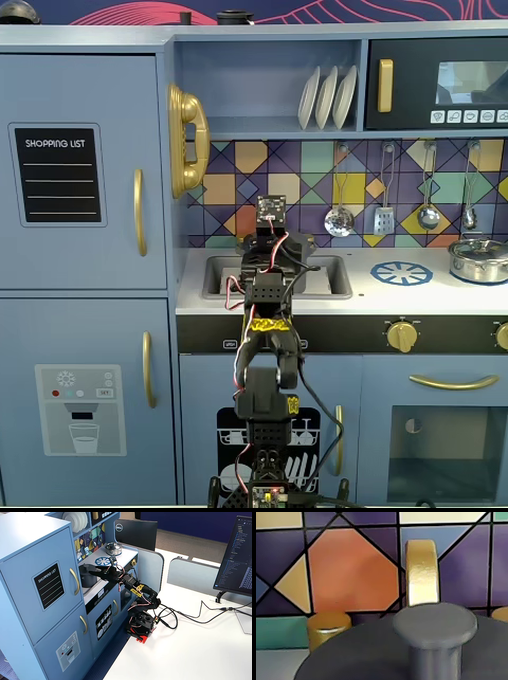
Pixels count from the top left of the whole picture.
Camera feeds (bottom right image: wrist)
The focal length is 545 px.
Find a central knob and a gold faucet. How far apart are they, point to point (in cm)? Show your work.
Central knob: at (436, 641), depth ≈ 15.2 cm
Gold faucet: at (421, 571), depth ≈ 25.8 cm
Difference in the image plane ≈ 2.5 cm
Depth difference = 25.8 − 15.2 = 10.6 cm
Distance = √(difference in the image plane² + depth difference²) = √(2.5² + 10.6²) = 10.9 cm
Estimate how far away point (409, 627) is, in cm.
16.0
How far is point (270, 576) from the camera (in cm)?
32.4
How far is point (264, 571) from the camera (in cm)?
32.2
